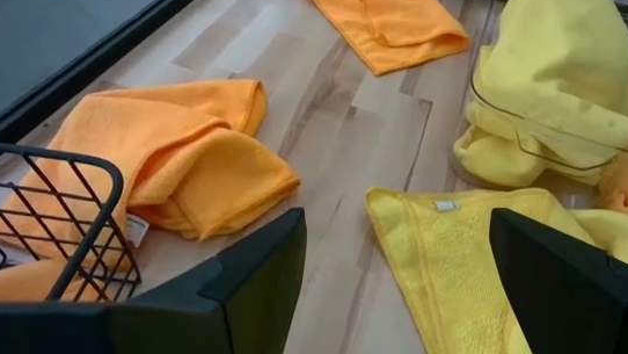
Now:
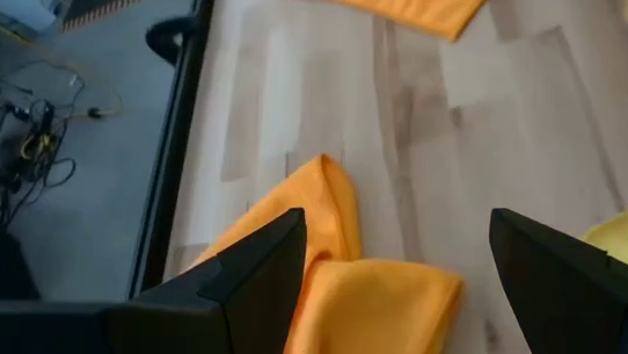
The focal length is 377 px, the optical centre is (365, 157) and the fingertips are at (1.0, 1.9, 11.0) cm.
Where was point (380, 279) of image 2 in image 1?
[254, 153]
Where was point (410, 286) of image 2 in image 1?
[268, 166]
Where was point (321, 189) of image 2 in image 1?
[247, 97]
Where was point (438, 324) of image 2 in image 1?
[271, 194]
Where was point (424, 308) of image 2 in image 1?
[269, 181]
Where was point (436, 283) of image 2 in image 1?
[284, 173]
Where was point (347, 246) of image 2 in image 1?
[241, 134]
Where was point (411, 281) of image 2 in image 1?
[271, 164]
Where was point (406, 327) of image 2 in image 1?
[250, 186]
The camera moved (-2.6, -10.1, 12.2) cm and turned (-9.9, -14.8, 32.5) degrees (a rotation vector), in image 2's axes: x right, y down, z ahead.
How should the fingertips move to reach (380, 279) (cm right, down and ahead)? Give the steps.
Same point in image 1: (254, 153)
Lens distortion: small
With the camera's turn undone = (254, 153) rotated by (9.9, 14.8, -32.5) degrees = (346, 124)
Disparity in y = 124 - 279 = -155 px
Pixels from centre = 124 - 157 = -33 px
Depth = (focal length * move down - pixels from centre * move ahead) / disparity = (377 * (-10.1) - (-33) * 12.2) / (-155) = (-3807.7 - (-402.6)) / (-155) = -3405.1 / (-155) = 22.0 cm
Right of the camera = (x - centre x) * depth / focal length = (380 - 365) * 22.0 / 377 = 0.9 cm
Down from the camera = (y - centre y) * depth / focal length = (279 - 157) * 22.0 / 377 = 7.1 cm
From the fingertips = (right, down, depth) - fingertips = (0.9, 7.1, 22.0) - (1.0, 1.9, 11.0) = (-0.1, 5.2, 11.0) cm
If I closed now, would that point be between the fingertips? no
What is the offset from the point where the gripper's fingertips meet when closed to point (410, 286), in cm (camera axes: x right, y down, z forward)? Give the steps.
Same point in image 1: (268, 166)
Lens distortion: small
With the camera's turn undone = (268, 166) rotated by (9.9, 14.8, -32.5) degrees = (364, 127)
Disparity in y = 127 - 286 = -159 px
Pixels from centre = 127 - 157 = -30 px
Depth = (focal length * move down - pixels from centre * move ahead) / disparity = (377 * (-10.1) - (-30) * 12.2) / (-159) = (-3807.7 - (-366)) / (-159) = -3441.7 / (-159) = 21.6 cm
Right of the camera = (x - centre x) * depth / focal length = (410 - 365) * 21.6 / 377 = 2.6 cm
Down from the camera = (y - centre y) * depth / focal length = (286 - 157) * 21.6 / 377 = 7.4 cm
From the fingertips = (right, down, depth) - fingertips = (2.6, 7.4, 21.6) - (1.0, 1.9, 11.0) = (1.6, 5.5, 10.6) cm
If I closed now, would that point be between the fingertips? no
